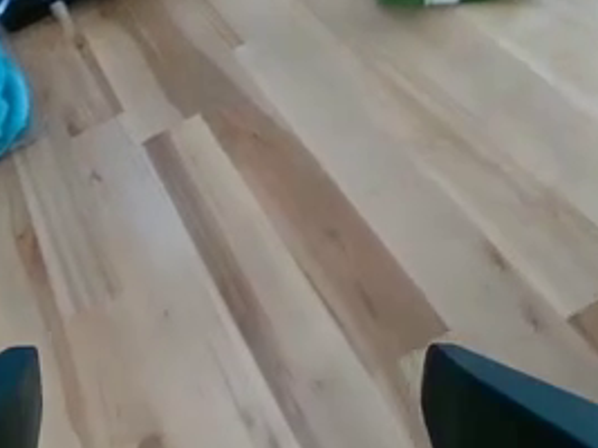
farther from lens, pixel 247,231 or pixel 122,435 ... Pixel 247,231.
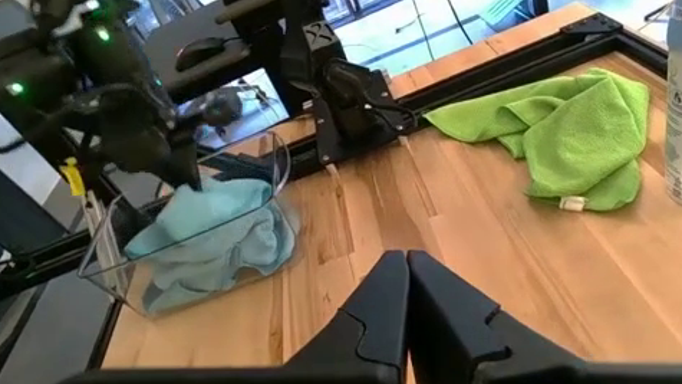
farther from lens, pixel 626,176 or pixel 257,2 ... Pixel 257,2.
